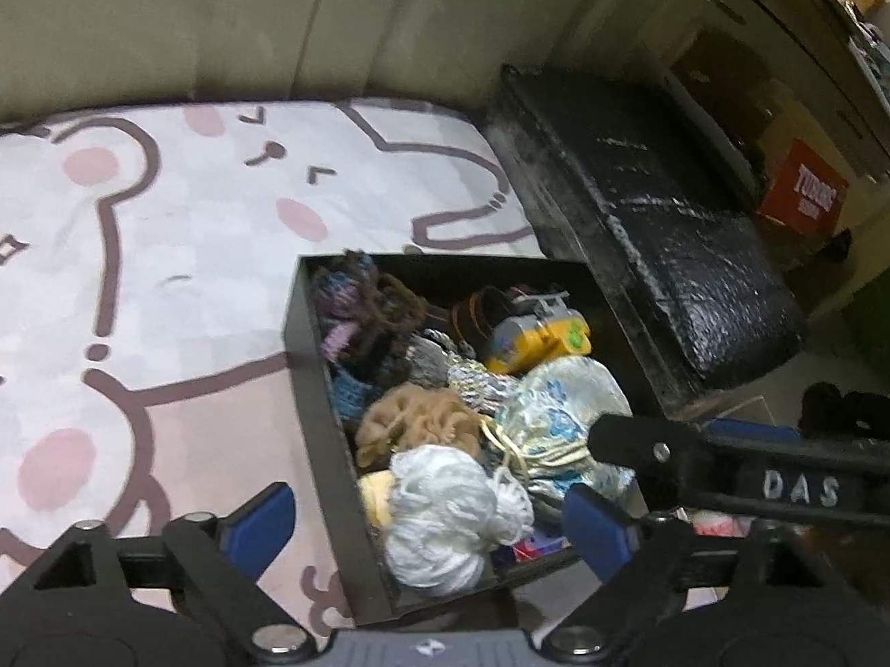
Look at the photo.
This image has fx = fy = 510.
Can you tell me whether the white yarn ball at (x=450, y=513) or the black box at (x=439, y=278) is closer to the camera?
white yarn ball
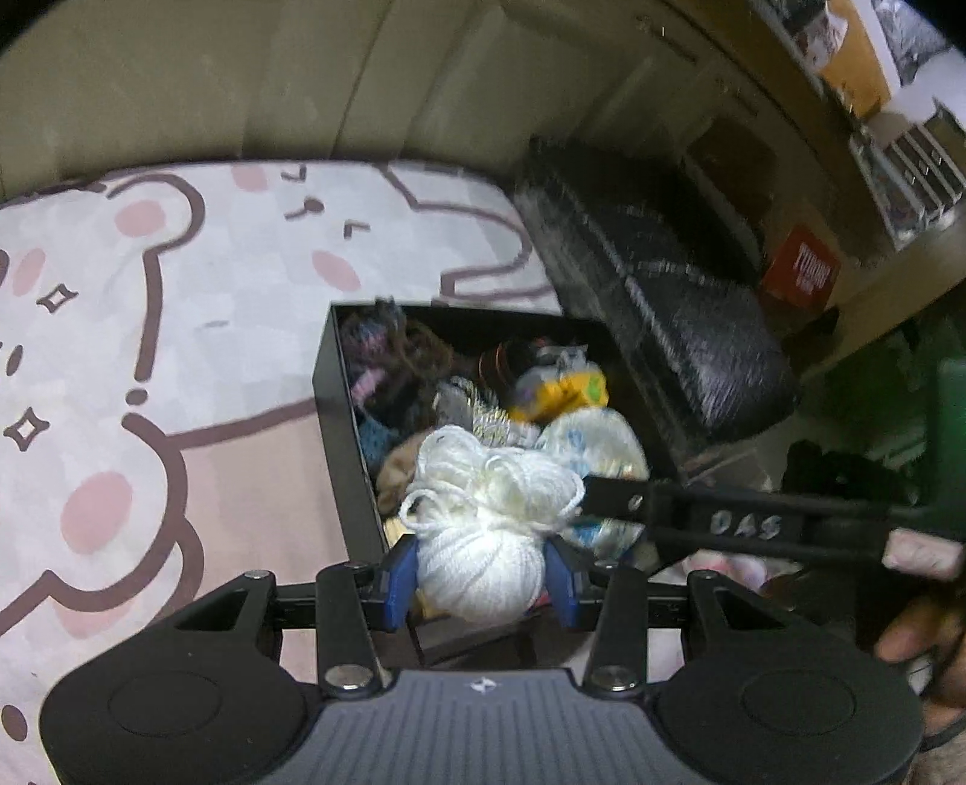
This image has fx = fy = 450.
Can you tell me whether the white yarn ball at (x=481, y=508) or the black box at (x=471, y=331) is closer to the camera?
white yarn ball
